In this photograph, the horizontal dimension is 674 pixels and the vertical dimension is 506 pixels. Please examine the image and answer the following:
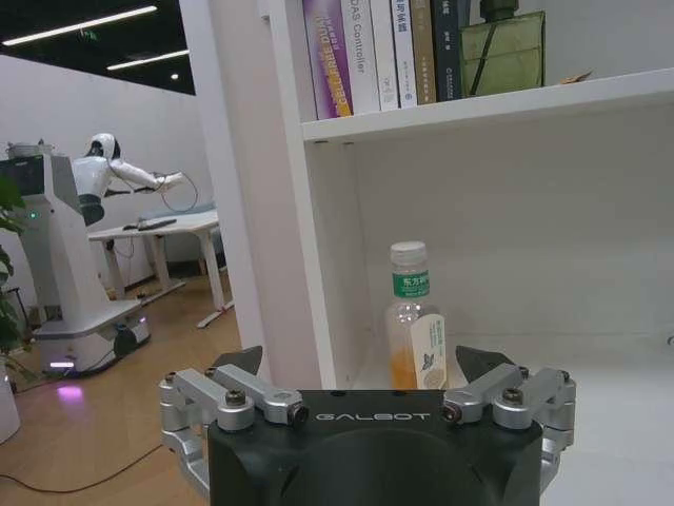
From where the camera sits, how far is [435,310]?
1.526 ft

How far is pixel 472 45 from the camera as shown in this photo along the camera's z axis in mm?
470

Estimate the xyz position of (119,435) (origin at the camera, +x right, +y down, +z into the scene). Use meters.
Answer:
(-0.973, 0.785, 1.827)

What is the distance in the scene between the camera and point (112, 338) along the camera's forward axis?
8.398 ft

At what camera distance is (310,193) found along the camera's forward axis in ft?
1.45

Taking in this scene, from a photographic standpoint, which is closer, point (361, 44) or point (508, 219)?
point (361, 44)

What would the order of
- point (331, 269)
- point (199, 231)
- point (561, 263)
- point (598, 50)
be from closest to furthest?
point (331, 269)
point (598, 50)
point (561, 263)
point (199, 231)

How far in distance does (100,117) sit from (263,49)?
411.5 cm

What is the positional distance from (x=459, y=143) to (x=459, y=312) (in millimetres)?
267

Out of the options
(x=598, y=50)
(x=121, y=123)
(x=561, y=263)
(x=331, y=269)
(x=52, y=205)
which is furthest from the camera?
(x=121, y=123)

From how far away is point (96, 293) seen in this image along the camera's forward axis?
2.51 m

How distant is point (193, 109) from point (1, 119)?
7.103ft

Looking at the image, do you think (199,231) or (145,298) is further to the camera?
(145,298)

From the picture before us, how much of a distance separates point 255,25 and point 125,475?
1654 mm

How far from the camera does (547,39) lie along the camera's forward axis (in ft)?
1.83

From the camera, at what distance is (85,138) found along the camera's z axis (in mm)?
3816

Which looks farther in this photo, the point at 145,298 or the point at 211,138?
the point at 145,298

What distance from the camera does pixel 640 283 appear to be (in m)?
0.60

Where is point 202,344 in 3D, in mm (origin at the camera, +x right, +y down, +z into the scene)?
(-889, 557, 2705)

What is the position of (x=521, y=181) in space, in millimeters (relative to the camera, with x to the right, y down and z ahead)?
(269, -113, 607)

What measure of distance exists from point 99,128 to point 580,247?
4466 mm

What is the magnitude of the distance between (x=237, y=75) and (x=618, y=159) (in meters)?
0.59

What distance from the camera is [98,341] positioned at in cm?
245.8
